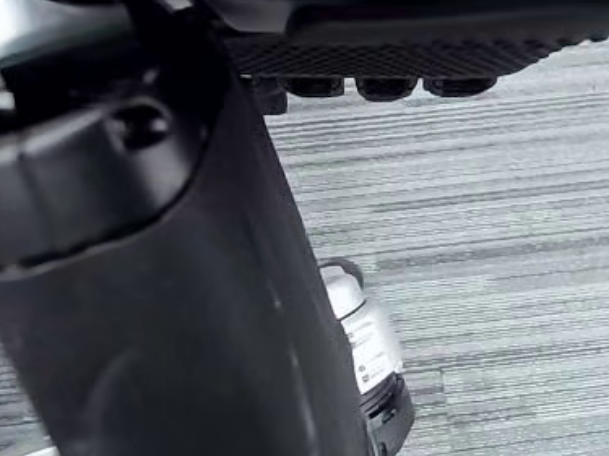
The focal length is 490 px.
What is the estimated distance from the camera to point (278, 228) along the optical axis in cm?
7.3

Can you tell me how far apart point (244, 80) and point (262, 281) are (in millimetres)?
33

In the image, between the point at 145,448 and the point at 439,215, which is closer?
the point at 145,448

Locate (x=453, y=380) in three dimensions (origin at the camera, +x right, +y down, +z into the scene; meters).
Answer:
(0.177, 0.179, 0.589)

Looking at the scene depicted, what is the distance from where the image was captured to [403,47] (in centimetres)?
6.8

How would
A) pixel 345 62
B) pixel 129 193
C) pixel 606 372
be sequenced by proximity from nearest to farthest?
pixel 129 193 < pixel 345 62 < pixel 606 372

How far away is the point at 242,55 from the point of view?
0.236 feet

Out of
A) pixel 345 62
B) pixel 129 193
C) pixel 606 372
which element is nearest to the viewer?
pixel 129 193

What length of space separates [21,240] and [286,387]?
0.130ft

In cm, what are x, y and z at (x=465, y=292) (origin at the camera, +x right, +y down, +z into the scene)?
(19.6, 7.9, 60.1)

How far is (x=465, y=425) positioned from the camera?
1.913ft

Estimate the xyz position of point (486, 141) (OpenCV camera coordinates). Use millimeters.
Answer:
(236, -111, 624)

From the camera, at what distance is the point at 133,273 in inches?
2.20

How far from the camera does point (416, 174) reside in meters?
0.62

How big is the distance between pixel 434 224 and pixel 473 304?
106 millimetres

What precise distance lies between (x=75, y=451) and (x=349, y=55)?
0.215ft

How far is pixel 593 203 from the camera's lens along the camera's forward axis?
1.992ft

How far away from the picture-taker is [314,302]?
8.0cm

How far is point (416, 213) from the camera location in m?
0.61

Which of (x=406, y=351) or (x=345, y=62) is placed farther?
(x=406, y=351)

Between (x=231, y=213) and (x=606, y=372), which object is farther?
(x=606, y=372)

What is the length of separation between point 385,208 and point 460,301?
0.471 feet

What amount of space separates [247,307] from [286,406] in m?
0.02
